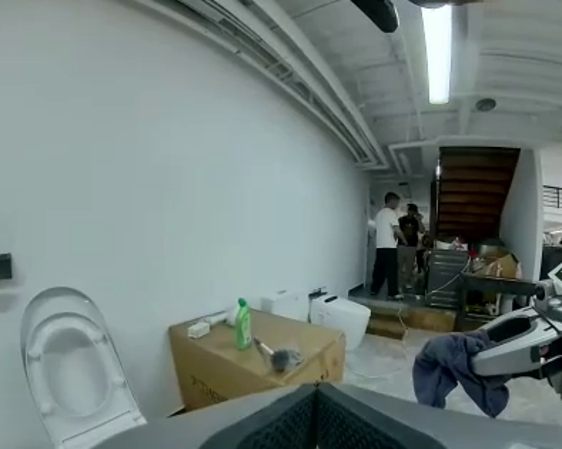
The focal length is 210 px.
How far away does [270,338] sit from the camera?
957 mm

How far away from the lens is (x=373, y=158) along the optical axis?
123.91 inches

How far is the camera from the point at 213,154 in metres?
1.41

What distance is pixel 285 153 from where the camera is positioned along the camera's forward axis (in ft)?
6.56

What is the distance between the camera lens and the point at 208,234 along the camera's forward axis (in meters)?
1.36

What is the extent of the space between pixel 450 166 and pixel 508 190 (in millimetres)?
1131

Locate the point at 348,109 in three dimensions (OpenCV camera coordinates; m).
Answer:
(0.613, -1.153, 2.013)

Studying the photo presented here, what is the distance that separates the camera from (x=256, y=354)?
30.96 inches

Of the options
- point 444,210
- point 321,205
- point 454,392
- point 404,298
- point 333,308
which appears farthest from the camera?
point 444,210

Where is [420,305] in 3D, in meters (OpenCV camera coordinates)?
(1.931, 1.068, 2.456)

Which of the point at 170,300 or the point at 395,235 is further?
the point at 395,235

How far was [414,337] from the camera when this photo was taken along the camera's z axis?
206.2 centimetres

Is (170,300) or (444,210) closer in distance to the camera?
(170,300)

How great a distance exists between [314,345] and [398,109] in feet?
9.09

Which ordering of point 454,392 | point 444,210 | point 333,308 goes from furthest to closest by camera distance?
point 444,210, point 333,308, point 454,392

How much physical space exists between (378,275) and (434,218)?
178.4cm

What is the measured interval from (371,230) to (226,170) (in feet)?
10.64

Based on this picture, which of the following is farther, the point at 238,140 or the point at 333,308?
the point at 333,308

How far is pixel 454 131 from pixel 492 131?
50.7cm

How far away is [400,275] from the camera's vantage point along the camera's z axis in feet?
10.01

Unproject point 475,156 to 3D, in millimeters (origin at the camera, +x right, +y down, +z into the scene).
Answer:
(2800, -1213, 2504)

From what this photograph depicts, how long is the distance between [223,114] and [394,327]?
2790 millimetres

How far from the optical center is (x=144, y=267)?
103.2 centimetres
